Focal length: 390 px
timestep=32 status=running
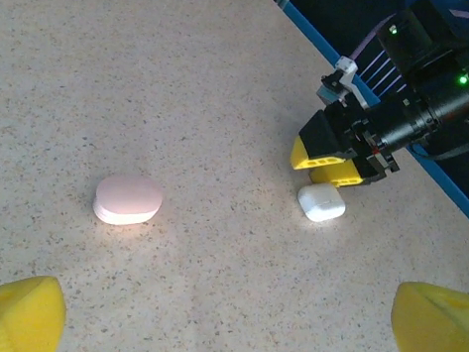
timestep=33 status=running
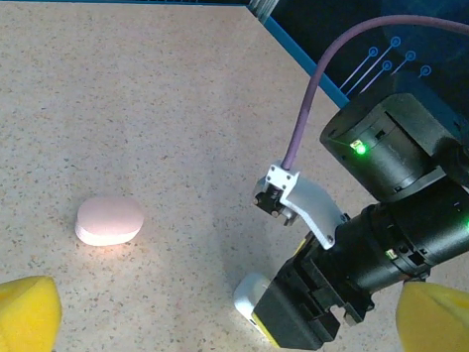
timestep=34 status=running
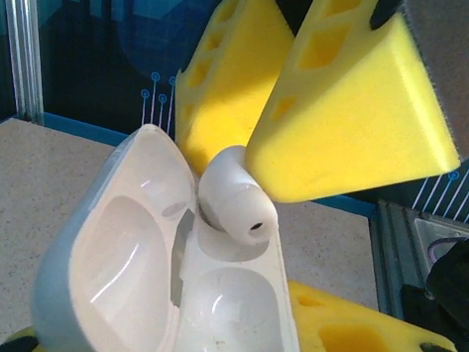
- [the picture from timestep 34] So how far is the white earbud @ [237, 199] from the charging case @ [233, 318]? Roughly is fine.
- 23 millimeters.
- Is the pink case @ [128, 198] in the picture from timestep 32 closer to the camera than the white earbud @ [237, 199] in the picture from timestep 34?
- No.
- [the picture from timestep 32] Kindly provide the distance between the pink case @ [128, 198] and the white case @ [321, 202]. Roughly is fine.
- 225 millimeters.
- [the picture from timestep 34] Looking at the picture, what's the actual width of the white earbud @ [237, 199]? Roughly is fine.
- 14 millimeters.
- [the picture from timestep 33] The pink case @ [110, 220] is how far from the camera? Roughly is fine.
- 337 millimeters.
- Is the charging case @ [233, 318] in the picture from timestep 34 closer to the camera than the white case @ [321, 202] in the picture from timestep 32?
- Yes.
